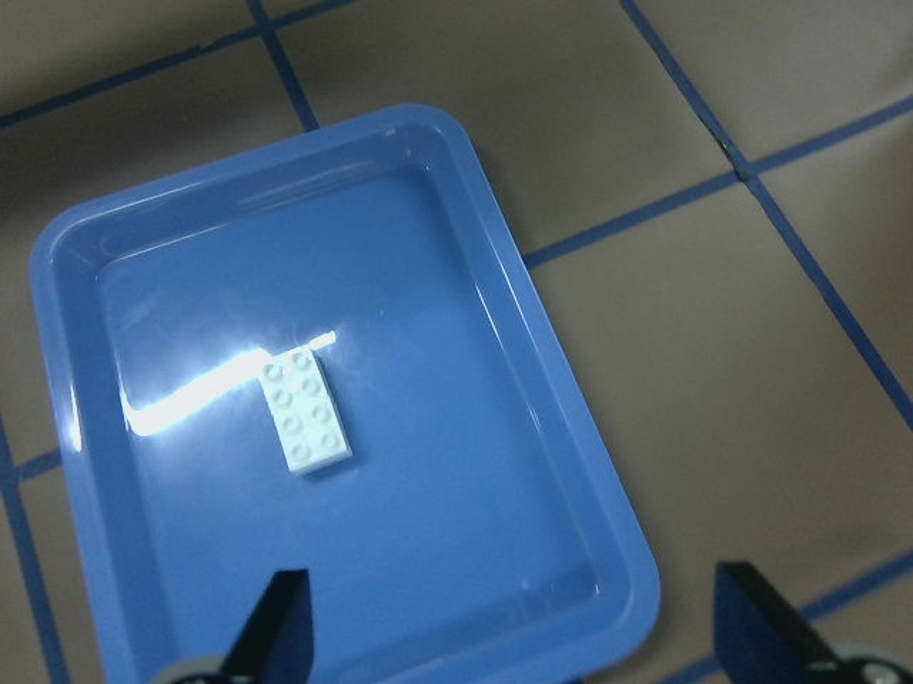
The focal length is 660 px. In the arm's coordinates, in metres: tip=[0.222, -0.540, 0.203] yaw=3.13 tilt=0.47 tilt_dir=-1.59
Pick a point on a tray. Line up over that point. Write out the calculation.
Tray: at (474, 549)
Spot straight below the gripper: (484, 584)
Offset right in the image: about -0.004 m
Offset up in the image: about 0.018 m
Image right, in the arm's axes = (cos(yaw), sin(yaw)) = (cos(3.13), sin(3.13)) = (-1.000, 0.012)
Image up, in the arm's axes = (-sin(yaw), cos(yaw)) = (-0.012, -1.000)
Move = offset right * image right + offset up * image up = -0.004 * (-1.000, 0.012) + 0.018 * (-0.012, -1.000) = (0.004, -0.018) m
Target = tip + move = (0.222, -0.540) + (0.004, -0.018) = (0.226, -0.558) m
Length of the move = sqrt(0.004^2 + (-0.018)^2) = 0.018 m
Lined up to begin with (within 0.02 m)? 0.018 < 0.02, so yes
